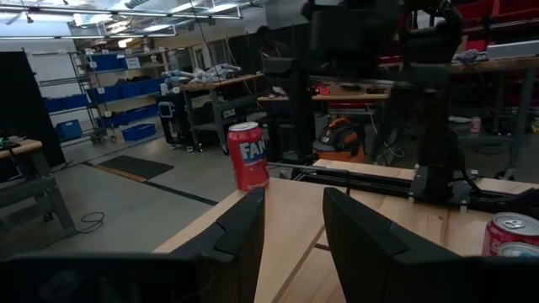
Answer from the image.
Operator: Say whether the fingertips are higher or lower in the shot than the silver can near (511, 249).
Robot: higher
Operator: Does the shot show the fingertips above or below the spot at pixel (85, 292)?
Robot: above
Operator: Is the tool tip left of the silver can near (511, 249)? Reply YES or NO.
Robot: YES
